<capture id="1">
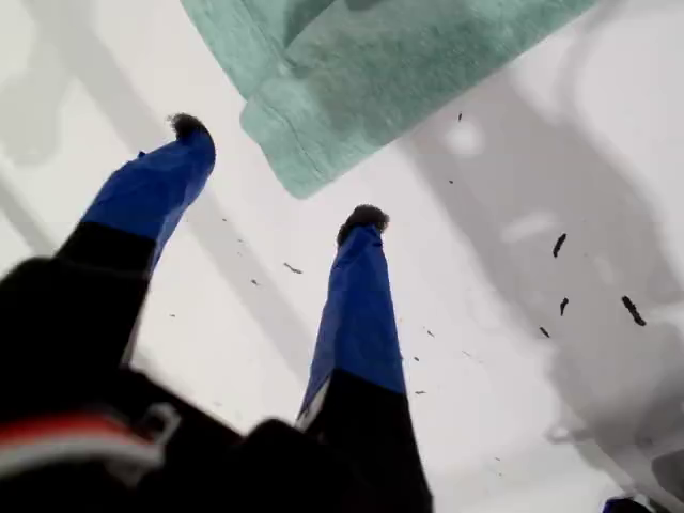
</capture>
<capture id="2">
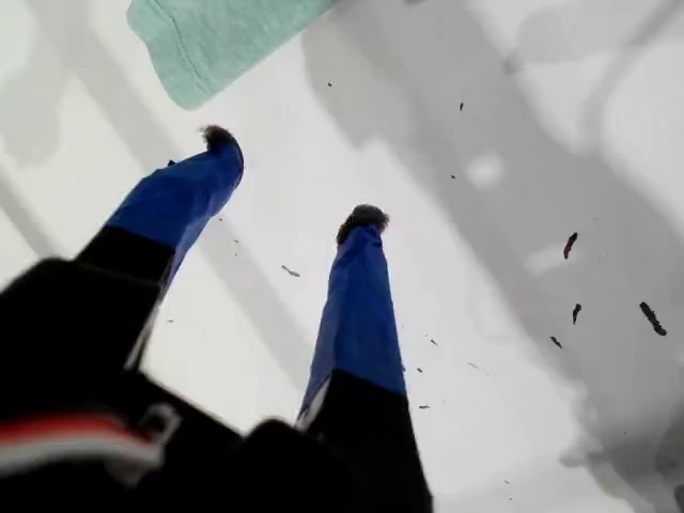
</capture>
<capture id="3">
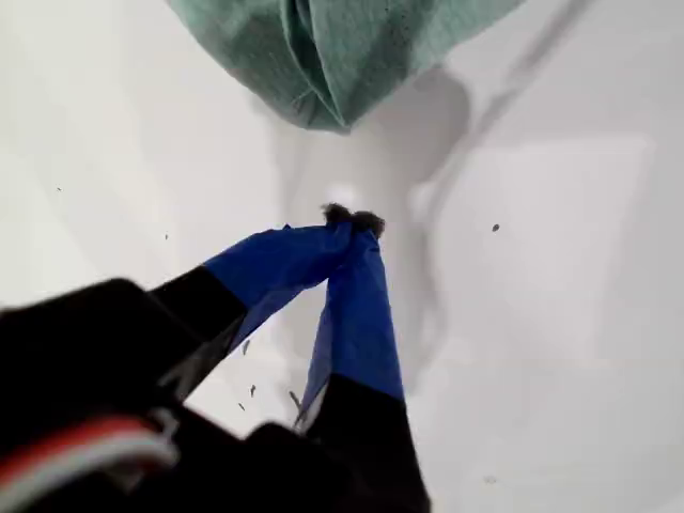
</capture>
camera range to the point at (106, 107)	22.0 cm
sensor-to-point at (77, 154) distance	23.9 cm
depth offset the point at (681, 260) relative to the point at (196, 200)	-6.0 cm
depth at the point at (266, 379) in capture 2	33.1 cm
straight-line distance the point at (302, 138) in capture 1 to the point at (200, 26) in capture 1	6.4 cm
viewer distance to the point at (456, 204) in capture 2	20.7 cm
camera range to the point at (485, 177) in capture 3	18.3 cm
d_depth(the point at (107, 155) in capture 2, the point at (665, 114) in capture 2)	13.2 cm
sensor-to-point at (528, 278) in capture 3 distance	19.8 cm
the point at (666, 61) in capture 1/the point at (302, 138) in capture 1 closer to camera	the point at (666, 61) in capture 1
